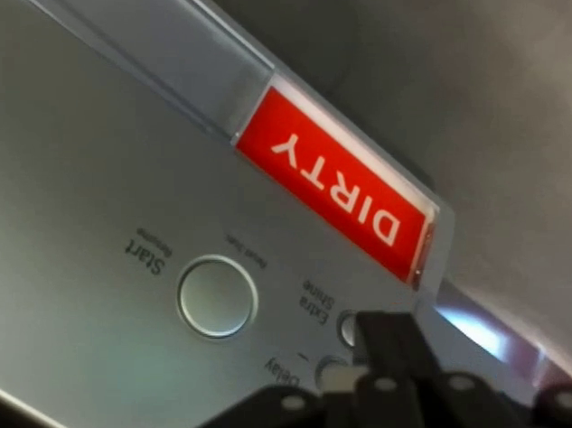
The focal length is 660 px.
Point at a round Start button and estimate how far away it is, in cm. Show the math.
Pixel: (217, 296)
Opposite edges: (189, 267), (243, 327)
Size in the image = √((243 - 189)² + (327 - 267)²) = 81 px
True size ≈ 2.1 cm
Depth = focal length · true size / size in the image = 660 · 2.1 / 81 = 17.1 cm
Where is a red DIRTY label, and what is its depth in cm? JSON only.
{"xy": [333, 181], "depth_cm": 22.3}
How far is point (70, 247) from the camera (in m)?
0.161
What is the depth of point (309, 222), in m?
0.201
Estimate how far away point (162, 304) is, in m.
0.168
